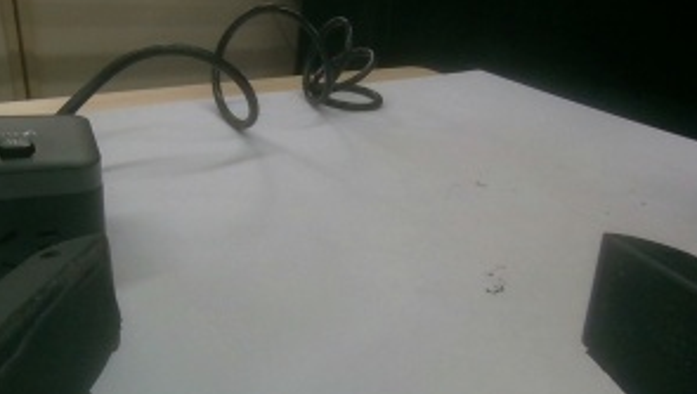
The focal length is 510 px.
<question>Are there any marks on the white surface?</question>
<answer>Yes, it has a few small dark specks on it.</answer>
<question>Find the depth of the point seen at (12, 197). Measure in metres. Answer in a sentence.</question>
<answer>In camera coordinates, the point seen at (12, 197) has a depth of 0.178 metres.</answer>
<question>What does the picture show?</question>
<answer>A coiled dark cable and part of a grey and black box-like device sit on a white surface, seen between two dark gripper fingers.</answer>
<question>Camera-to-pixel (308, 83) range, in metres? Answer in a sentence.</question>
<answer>The distance from the camera to pixel (308, 83) comes out to 0.495 metres.</answer>
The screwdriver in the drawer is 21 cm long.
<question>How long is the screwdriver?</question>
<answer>The screwdriver is 21 cm long.</answer>
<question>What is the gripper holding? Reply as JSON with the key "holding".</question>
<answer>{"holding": null}</answer>
